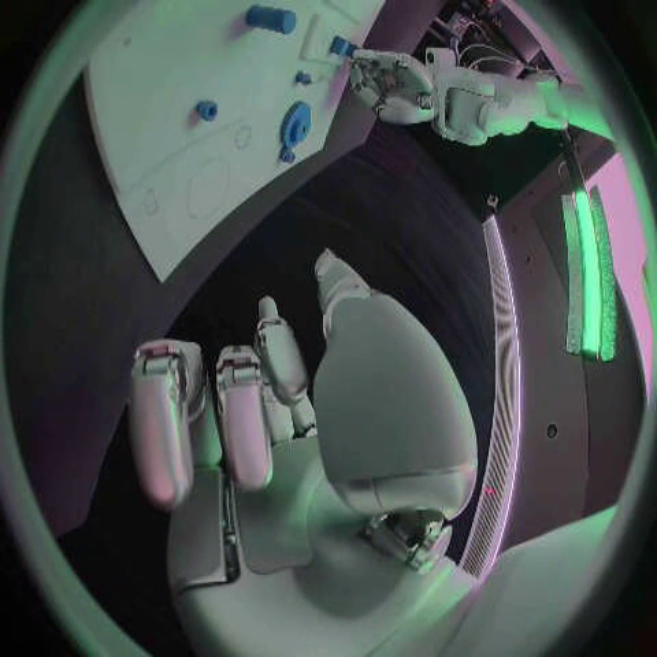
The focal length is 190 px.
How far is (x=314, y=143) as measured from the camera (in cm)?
30.7

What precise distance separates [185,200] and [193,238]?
5.2 centimetres

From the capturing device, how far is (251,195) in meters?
0.25

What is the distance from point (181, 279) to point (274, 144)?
20.5cm

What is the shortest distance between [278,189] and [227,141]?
7.64 inches

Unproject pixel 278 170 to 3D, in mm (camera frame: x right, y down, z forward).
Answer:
(-77, -219, 271)

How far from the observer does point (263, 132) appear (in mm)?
178

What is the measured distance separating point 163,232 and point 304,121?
0.23 meters

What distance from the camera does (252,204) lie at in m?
0.28

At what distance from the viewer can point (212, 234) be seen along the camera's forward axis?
227 mm

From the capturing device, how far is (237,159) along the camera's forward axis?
0.17m

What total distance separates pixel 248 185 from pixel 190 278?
140mm

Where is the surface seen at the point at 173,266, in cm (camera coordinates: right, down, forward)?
(-18.2, -6.0, 17.6)

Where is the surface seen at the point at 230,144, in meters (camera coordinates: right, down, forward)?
(-0.101, -0.161, 0.149)

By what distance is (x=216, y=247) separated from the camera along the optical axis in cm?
25.6

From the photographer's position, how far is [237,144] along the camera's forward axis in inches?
6.20

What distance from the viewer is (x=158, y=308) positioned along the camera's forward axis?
7.41 inches
